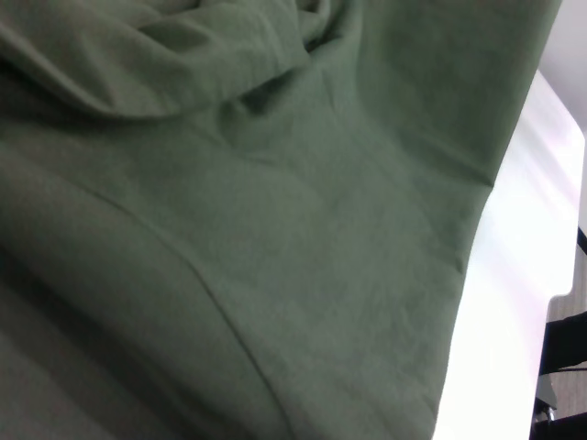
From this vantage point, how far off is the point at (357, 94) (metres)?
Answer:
0.344
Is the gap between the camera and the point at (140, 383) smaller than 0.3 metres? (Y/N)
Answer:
Y.
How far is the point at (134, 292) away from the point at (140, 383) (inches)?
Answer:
1.1
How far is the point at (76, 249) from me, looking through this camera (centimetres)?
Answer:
15.9
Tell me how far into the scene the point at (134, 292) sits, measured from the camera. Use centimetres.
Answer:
16.6
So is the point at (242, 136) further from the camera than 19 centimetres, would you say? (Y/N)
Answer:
Y.
